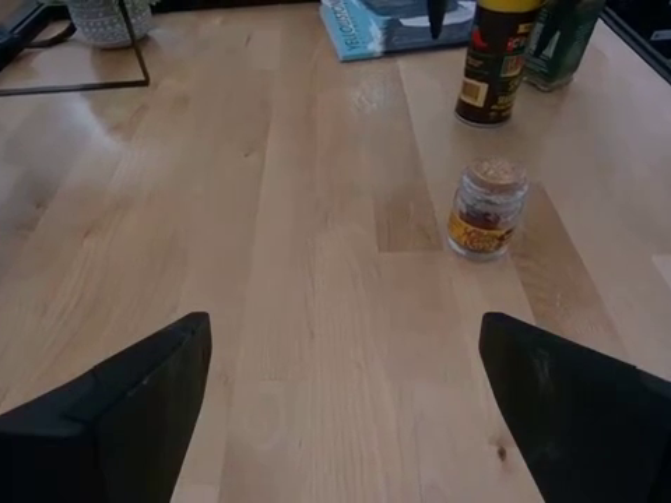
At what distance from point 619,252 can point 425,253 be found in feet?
0.400

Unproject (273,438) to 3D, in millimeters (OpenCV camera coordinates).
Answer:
(-30, 91, 217)

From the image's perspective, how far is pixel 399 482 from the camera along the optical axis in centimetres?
20.3

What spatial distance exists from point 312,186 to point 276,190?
0.092 ft

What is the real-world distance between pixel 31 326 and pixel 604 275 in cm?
35.1

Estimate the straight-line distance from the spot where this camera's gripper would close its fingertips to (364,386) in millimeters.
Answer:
136

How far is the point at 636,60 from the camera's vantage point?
473 mm

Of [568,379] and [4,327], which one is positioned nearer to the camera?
[568,379]

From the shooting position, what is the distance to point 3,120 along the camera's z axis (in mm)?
433

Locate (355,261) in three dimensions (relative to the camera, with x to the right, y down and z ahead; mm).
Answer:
(12, 7, 294)

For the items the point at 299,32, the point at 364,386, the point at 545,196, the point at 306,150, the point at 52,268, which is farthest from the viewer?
the point at 299,32

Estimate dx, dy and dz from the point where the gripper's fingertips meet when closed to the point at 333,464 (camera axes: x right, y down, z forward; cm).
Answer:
(-0.4, 7.8, 9.9)

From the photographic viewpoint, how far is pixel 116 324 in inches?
10.36

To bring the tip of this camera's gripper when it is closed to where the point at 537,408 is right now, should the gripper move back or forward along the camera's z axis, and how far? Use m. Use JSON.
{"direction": "back", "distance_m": 0.023}

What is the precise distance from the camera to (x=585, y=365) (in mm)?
79

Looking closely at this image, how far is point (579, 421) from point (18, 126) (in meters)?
0.519

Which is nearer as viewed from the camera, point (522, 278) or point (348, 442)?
point (348, 442)

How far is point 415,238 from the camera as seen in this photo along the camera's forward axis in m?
0.309

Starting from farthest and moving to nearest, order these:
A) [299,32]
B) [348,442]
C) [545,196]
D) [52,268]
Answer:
[299,32] > [545,196] > [52,268] > [348,442]

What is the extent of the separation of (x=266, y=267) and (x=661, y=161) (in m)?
0.312

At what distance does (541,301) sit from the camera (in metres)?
0.272

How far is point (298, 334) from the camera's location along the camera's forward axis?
0.258 meters

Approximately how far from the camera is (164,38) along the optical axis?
21.81 inches

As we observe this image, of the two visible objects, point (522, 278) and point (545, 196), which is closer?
point (522, 278)

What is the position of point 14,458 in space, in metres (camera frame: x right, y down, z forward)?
(-0.033, 0.022, 0.044)

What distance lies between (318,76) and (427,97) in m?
0.116

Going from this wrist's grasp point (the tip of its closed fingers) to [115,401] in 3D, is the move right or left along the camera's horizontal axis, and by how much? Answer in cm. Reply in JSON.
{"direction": "left", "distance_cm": 3.5}
